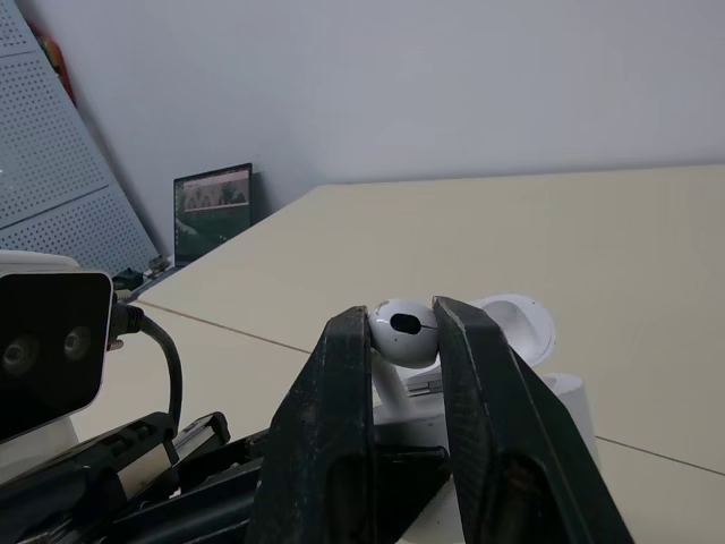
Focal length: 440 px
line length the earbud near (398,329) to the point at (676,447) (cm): 22
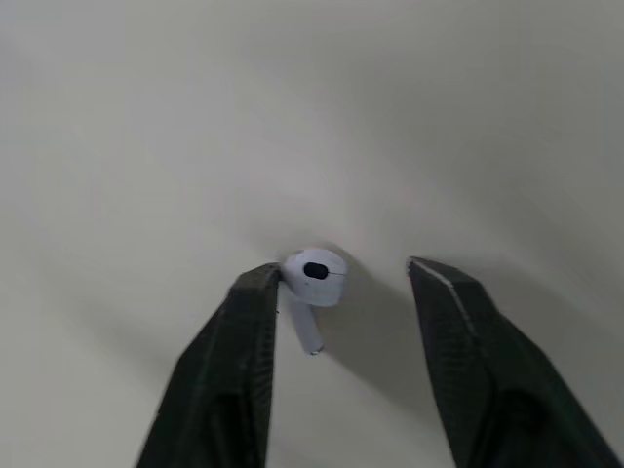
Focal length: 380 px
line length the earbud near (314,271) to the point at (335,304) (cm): 1
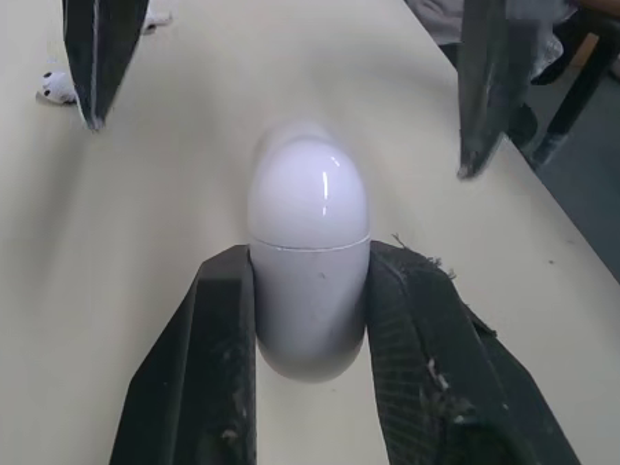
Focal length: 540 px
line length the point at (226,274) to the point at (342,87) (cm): 29
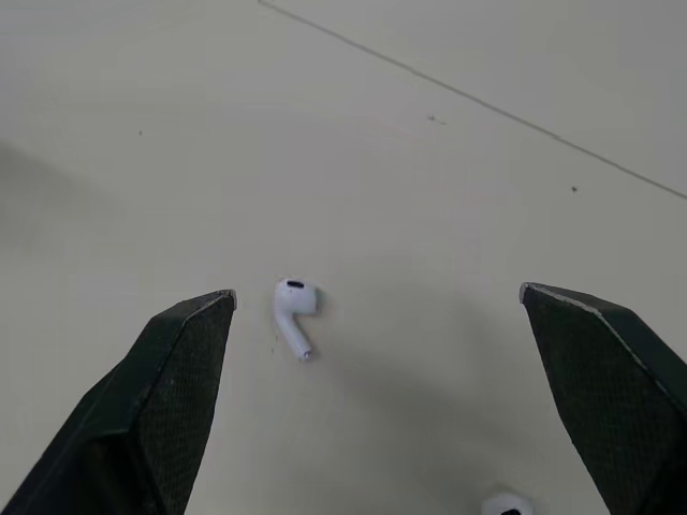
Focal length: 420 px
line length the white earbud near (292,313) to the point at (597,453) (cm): 12
